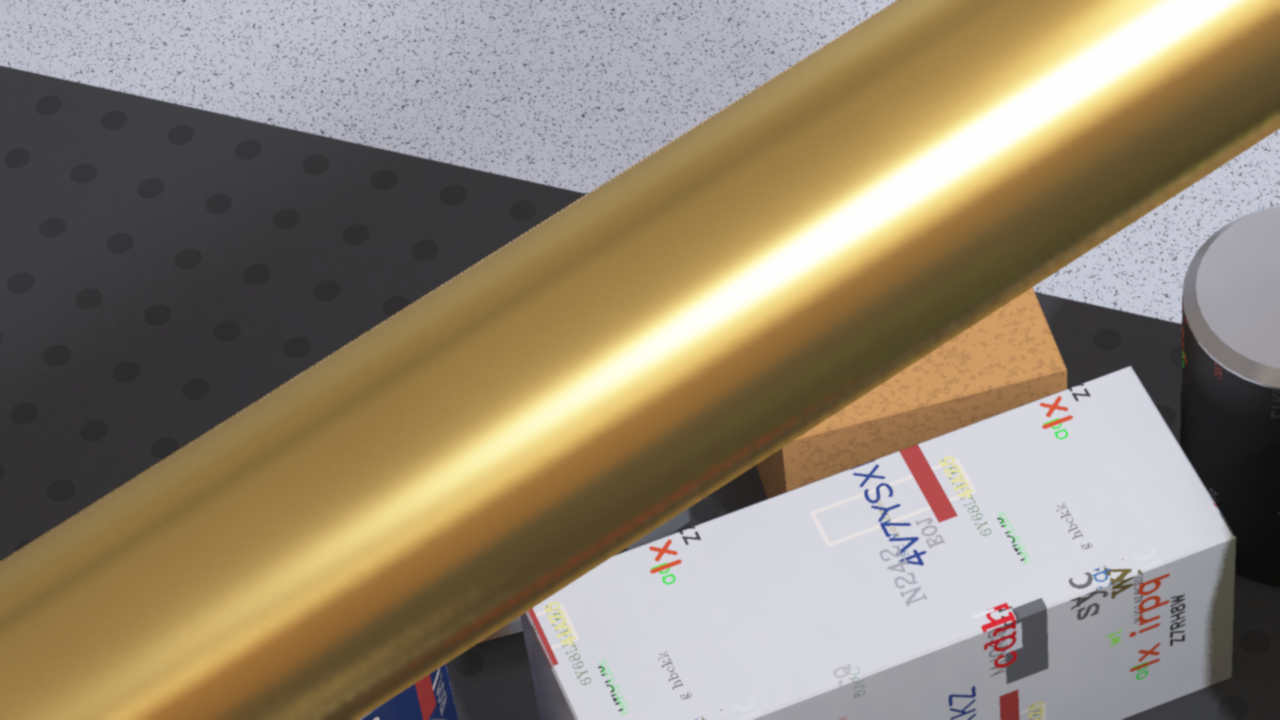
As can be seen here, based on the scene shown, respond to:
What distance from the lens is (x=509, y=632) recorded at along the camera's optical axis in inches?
54.30

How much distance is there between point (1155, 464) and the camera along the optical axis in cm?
130.9

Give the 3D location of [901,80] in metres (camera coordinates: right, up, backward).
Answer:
(0.043, 0.046, -0.707)

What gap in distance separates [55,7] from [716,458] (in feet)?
6.253

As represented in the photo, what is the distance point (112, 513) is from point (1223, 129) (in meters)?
0.196

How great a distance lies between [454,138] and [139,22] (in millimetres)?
220

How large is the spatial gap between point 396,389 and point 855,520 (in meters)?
0.622

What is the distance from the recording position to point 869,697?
1279 millimetres

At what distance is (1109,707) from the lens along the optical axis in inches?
52.49

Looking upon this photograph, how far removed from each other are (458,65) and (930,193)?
5.949ft

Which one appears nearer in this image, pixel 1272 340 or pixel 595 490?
pixel 595 490

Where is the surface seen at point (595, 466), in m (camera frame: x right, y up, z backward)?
(-0.007, -0.017, -0.695)

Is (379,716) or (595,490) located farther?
(379,716)

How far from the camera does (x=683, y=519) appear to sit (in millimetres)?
1403

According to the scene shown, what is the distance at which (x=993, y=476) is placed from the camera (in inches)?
51.64

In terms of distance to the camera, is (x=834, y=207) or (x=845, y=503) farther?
(x=845, y=503)

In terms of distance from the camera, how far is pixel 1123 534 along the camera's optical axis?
4.244 feet

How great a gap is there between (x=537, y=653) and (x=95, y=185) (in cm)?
31.3

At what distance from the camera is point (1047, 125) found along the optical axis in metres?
0.706

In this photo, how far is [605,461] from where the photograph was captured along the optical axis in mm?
695

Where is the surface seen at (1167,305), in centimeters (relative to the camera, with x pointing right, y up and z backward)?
(28.8, 3.0, -234.2)
